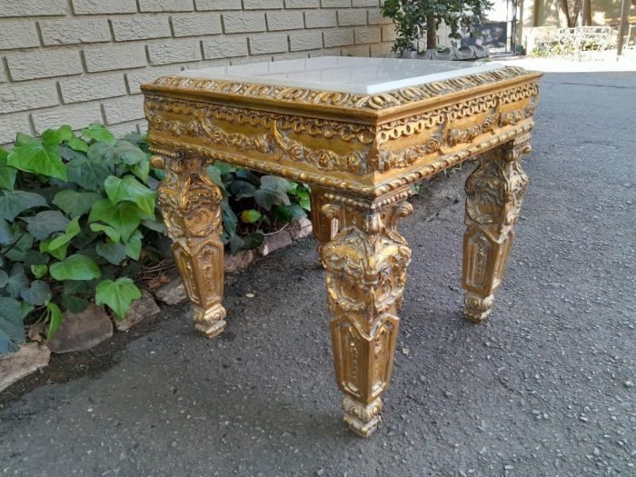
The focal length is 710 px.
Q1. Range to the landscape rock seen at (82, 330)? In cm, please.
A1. Approximately 191.4 cm.

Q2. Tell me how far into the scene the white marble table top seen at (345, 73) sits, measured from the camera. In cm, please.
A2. It's about 154.1 cm away.

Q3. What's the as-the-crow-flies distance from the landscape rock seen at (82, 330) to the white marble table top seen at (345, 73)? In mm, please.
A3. Close to 996 mm.

